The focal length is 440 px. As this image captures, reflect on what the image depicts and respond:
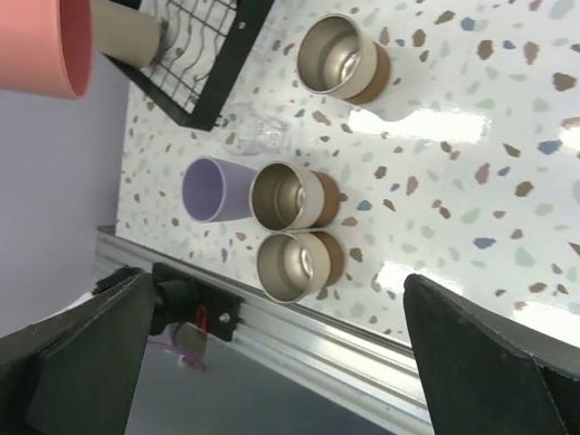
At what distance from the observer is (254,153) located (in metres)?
0.610

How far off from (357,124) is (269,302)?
0.254m

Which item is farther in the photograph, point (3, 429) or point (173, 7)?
point (173, 7)

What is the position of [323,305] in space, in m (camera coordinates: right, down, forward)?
(0.041, 0.109, 0.538)

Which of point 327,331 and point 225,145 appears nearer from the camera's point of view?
point 327,331

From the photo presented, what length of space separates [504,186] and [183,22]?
524mm

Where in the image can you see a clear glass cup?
(256,130)

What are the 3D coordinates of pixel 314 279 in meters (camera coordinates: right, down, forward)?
(0.025, 0.064, 0.454)

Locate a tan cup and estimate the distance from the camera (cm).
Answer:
(129, 27), 66.1 cm

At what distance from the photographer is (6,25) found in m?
0.211

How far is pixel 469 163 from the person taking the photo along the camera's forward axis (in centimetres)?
43.7

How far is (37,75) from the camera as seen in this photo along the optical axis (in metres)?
0.231

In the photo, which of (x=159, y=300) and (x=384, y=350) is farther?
(x=159, y=300)

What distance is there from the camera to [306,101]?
0.557 meters

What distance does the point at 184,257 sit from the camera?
698 millimetres

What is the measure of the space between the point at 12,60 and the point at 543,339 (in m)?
0.257

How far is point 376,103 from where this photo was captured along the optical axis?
500mm

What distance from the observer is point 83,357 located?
3.77 inches

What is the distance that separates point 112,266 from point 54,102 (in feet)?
1.006
